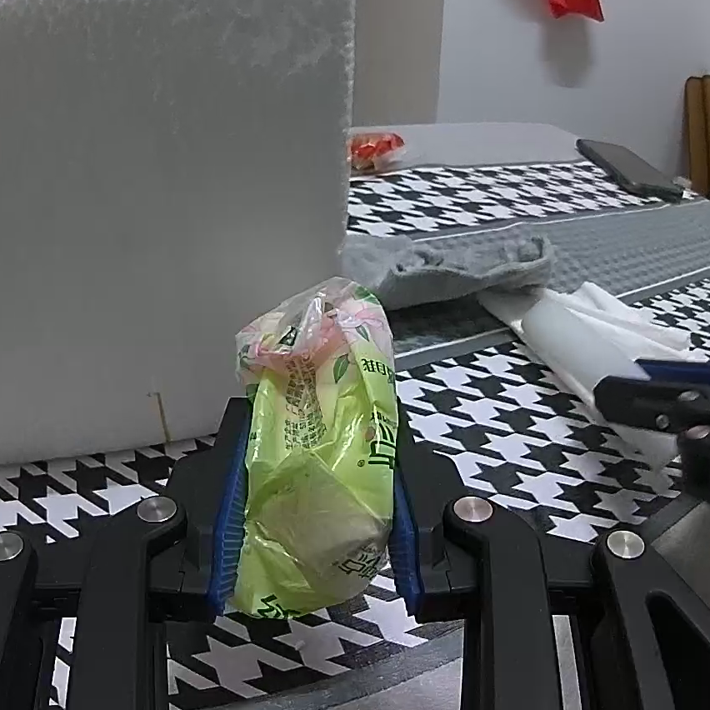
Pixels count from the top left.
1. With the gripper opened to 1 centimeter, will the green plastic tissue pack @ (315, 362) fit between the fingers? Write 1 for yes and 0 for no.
0
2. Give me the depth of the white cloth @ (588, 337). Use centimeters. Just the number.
20.9
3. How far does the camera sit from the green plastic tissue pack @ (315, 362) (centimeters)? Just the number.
11.1
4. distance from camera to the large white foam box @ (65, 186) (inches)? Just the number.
4.9
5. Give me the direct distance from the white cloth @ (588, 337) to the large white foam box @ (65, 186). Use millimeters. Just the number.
216
